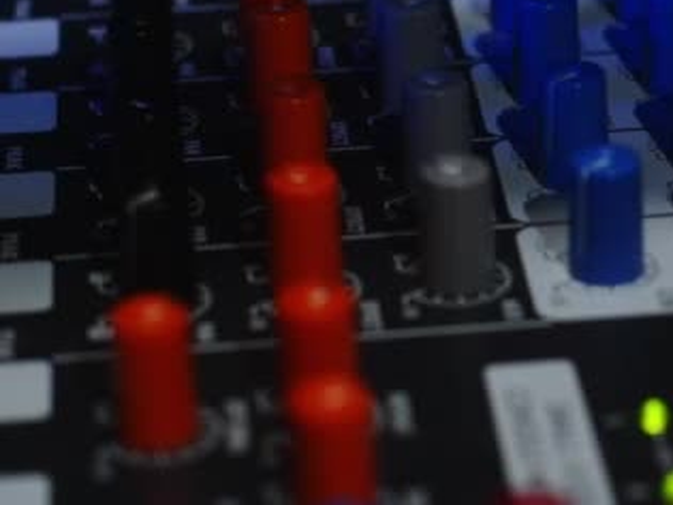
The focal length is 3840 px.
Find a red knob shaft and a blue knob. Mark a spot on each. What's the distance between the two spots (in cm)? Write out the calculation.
Red knob shaft: at (154, 373), depth ≈ 37.5 cm
Blue knob: at (605, 217), depth ≈ 40.4 cm
Gap in the image plane ≈ 4.6 cm
Depth gap = 40.4 − 37.5 = 2.9 cm
Distance = √(gap in the image plane² + depth gap²) = √(4.6² + 2.9²) = 5.4 cm
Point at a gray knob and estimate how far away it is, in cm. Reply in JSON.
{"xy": [456, 225], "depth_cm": 40.3}
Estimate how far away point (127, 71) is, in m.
0.430
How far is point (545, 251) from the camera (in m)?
0.414
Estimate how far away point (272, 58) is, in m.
0.442
